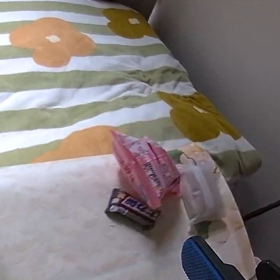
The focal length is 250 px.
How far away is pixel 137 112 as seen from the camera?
684 millimetres

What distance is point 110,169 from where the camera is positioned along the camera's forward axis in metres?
0.370

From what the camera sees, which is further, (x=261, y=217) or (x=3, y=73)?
(x=261, y=217)

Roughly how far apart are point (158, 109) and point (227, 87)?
0.425m

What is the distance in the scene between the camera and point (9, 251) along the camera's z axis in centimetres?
24.0

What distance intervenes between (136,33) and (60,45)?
358 mm

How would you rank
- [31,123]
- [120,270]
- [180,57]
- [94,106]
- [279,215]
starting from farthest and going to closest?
1. [180,57]
2. [279,215]
3. [94,106]
4. [31,123]
5. [120,270]

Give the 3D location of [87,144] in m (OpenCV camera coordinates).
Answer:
(-0.114, 0.009, 0.539)

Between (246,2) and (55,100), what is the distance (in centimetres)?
80.4

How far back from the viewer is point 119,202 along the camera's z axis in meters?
0.328

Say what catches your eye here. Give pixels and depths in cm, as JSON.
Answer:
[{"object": "pink bag", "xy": [146, 168], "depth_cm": 31.4}, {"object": "white pack", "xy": [200, 192], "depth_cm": 37.2}, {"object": "dark chocolate bar", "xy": [131, 208], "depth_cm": 32.8}]

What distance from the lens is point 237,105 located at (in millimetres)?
934

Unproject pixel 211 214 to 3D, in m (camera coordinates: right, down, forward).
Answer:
(0.113, 0.108, 0.367)

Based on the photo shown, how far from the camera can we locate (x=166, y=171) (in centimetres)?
32.8

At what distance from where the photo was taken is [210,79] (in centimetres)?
104.4

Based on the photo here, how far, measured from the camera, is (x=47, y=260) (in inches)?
10.06

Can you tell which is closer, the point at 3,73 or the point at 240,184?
the point at 3,73

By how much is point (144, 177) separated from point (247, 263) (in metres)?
0.247
